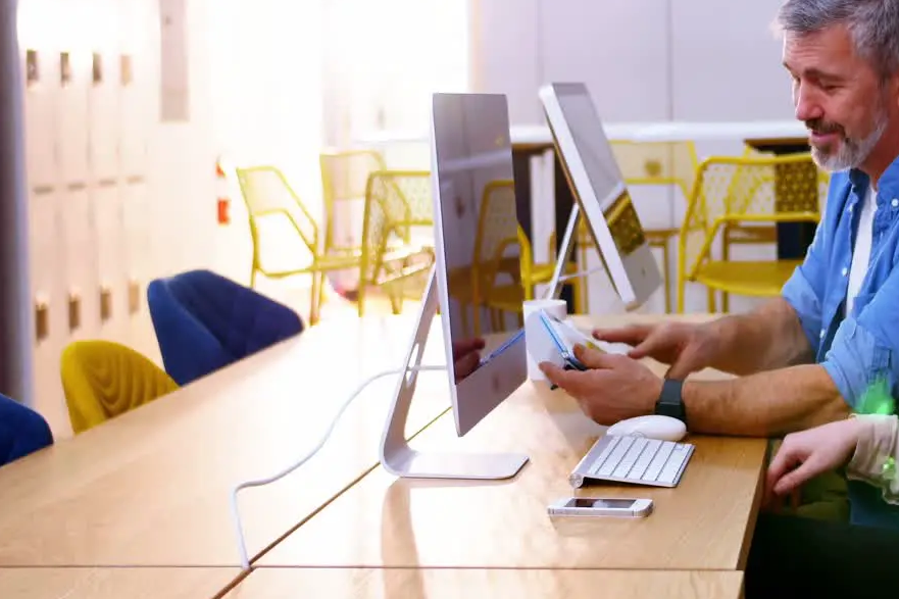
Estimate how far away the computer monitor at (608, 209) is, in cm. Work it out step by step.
Opposite edges: (557, 83), (644, 303)
Physical size: about 38.3 cm
Apparent size = sqrt((644 - 557)^2 + (303 - 83)^2) = 237 px
Focal length: about 1420 px
Distance from the camera = focal length * physical size / apparent size = 1420 * 38.3 / 237 = 229.5 cm
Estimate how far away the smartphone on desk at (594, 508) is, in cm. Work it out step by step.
Opposite edges: (548, 506), (653, 508)
Physical size: about 11.7 cm
Apparent size = sqrt((653 - 548)^2 + (508 - 506)^2) = 105 px
Distance from the camera = focal length * physical size / apparent size = 1420 * 11.7 / 105 = 158.2 cm
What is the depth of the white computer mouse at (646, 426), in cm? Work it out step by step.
Opposite edges: (608, 427), (686, 434)
Physical size: about 10.5 cm
Apparent size = sqrt((686 - 608)^2 + (434 - 427)^2) = 78 px
Distance from the camera = focal length * physical size / apparent size = 1420 * 10.5 / 78 = 191.2 cm
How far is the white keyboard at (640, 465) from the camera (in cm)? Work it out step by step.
Opposite edges: (579, 461), (689, 461)
Physical size: about 13.7 cm
Apparent size = 689 - 579 = 110 px
Distance from the camera = focal length * physical size / apparent size = 1420 * 13.7 / 110 = 176.9 cm
